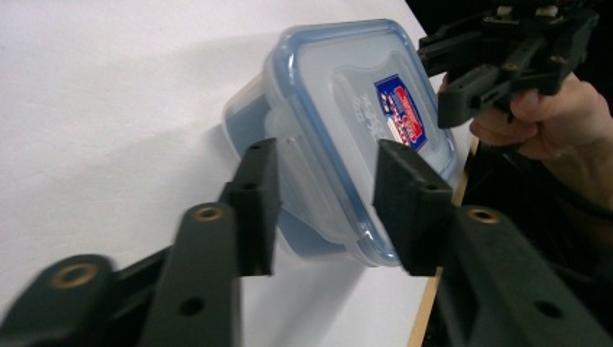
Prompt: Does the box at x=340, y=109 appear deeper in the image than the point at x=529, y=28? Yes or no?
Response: no

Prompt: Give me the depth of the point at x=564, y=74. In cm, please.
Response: Around 17.4 centimeters.

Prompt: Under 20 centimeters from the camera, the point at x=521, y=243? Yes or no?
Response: yes

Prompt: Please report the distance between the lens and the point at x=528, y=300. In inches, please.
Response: The depth is 1.9 inches.

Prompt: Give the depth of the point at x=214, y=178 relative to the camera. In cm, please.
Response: 13.0 centimeters.

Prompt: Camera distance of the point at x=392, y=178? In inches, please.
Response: Maybe 3.6 inches.

